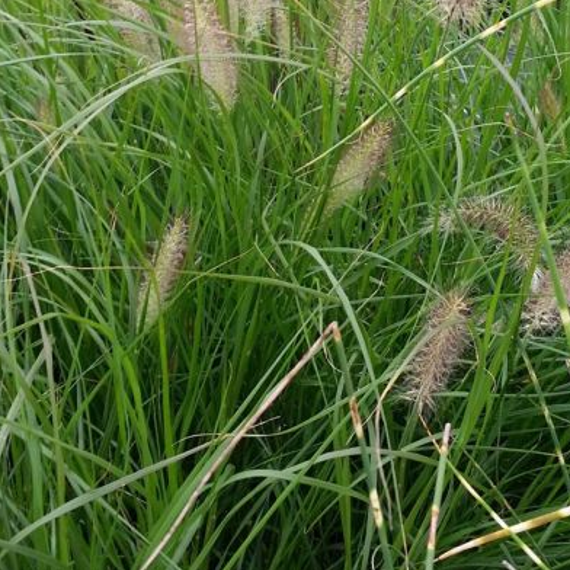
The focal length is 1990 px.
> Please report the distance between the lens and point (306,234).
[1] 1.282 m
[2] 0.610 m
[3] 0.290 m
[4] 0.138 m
[1]
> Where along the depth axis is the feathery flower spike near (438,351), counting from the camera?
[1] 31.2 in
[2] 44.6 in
[2]
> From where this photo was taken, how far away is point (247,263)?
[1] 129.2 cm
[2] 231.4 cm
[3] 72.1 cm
[1]
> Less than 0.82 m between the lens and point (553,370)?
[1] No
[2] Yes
[1]
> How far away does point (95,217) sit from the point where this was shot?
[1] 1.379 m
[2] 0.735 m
[1]
